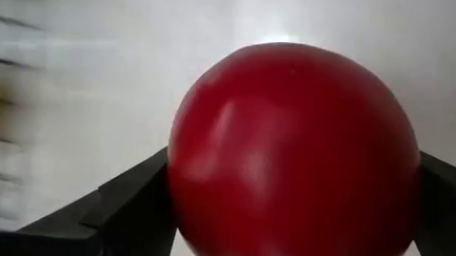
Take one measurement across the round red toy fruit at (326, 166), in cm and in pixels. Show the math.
Physical span ≈ 5.7 cm
Opposite edges: (169, 166), (418, 166)
Apparent span = 418 - 169 = 249 px
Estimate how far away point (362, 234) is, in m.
0.066
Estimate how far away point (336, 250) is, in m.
0.065
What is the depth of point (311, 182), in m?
0.064
